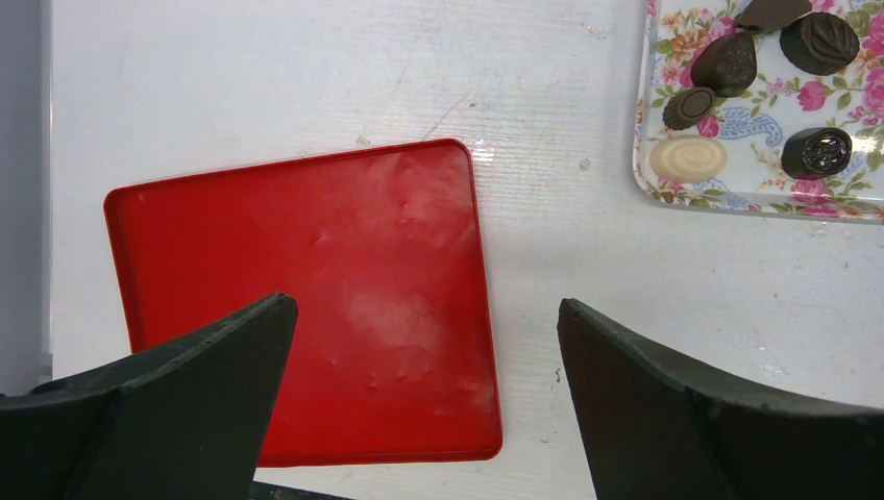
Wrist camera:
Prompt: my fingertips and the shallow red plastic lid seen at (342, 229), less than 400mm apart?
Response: yes

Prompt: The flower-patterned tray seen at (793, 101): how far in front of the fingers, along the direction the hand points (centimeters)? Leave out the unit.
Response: 14.2

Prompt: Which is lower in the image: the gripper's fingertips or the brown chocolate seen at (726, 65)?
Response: the gripper's fingertips

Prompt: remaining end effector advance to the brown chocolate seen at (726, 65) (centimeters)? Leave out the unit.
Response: 14.6

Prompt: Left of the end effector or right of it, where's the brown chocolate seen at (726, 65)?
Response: right

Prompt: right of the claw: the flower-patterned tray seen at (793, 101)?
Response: yes

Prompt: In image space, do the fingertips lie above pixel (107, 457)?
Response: yes

